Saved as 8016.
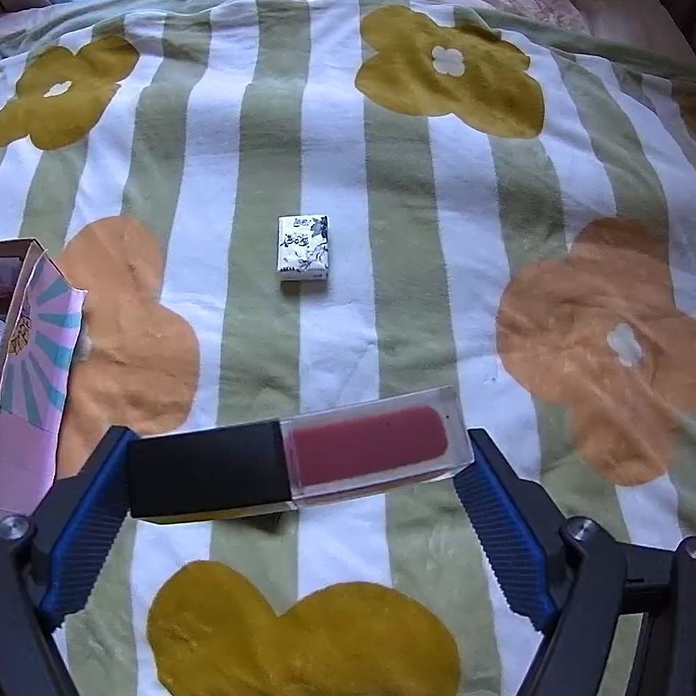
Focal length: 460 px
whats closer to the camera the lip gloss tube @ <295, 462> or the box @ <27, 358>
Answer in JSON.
{"estimate": "lip gloss tube"}
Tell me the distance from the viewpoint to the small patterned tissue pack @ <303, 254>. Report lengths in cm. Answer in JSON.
{"estimate_cm": 42.2}
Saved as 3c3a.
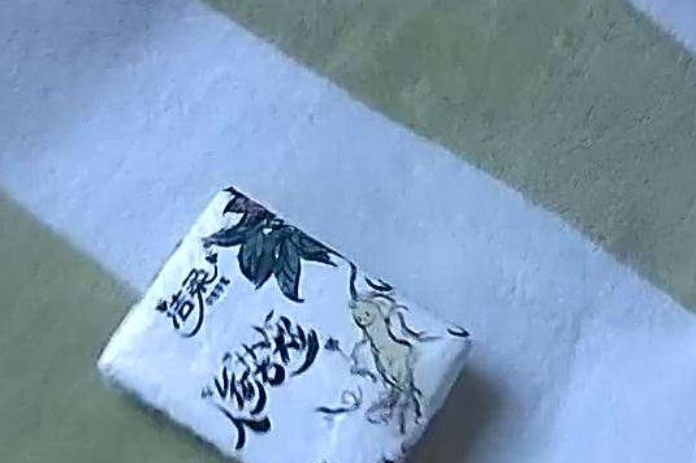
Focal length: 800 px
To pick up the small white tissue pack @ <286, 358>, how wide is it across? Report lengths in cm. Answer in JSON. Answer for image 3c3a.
{"estimate_cm": 6.2}
